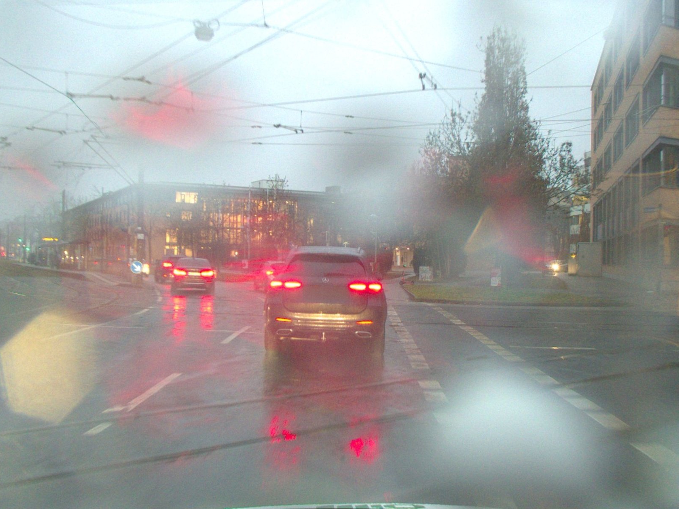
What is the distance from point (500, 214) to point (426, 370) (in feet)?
82.8

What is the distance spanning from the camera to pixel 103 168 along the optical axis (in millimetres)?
34943

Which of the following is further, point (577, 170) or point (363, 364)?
point (577, 170)

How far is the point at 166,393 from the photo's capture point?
742 centimetres

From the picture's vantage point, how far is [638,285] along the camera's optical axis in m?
34.8

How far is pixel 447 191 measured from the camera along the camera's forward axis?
102ft

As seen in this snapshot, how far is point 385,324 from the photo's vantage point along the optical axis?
9.58m

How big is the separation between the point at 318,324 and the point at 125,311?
27.0 m

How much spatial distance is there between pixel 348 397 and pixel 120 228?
2749cm

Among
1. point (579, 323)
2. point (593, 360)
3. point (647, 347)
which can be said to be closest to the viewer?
point (593, 360)

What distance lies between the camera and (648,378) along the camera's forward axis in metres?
8.80

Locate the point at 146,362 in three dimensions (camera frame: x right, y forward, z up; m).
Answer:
(-9.71, 34.37, -5.18)

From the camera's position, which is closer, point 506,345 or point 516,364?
point 516,364

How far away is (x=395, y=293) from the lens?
31.4 feet

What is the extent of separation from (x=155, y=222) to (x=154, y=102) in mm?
16839

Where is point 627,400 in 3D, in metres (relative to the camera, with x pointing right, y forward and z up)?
(3.08, 7.34, -1.48)

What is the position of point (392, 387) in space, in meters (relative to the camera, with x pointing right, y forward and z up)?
(0.73, 9.49, -1.76)

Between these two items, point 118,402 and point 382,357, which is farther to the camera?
point 382,357

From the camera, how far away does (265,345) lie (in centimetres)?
947

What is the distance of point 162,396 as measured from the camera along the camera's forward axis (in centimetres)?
731

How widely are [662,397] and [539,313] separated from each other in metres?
11.1

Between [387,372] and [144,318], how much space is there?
89.9ft

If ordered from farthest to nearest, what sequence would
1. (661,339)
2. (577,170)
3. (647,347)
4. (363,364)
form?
1. (577,170)
2. (661,339)
3. (647,347)
4. (363,364)
